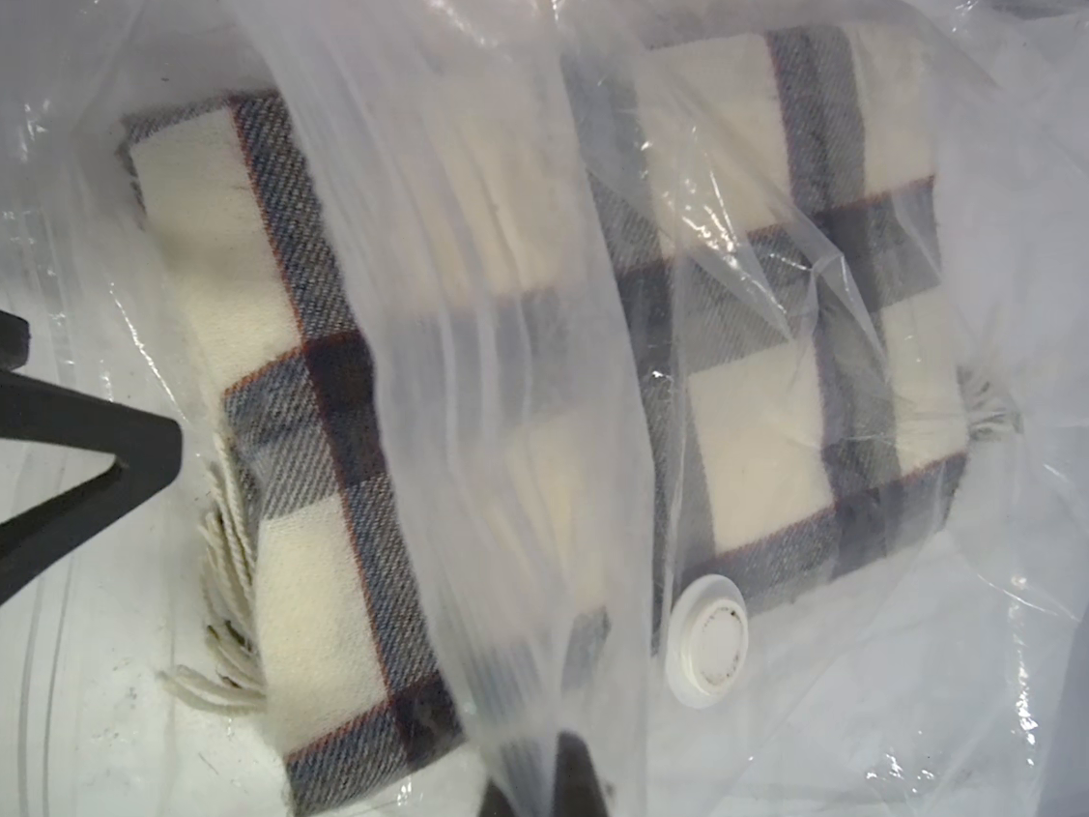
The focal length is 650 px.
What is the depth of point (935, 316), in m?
0.344
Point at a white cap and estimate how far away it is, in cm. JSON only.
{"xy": [704, 643], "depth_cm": 32.5}
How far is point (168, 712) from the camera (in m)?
0.269
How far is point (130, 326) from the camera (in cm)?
25.4
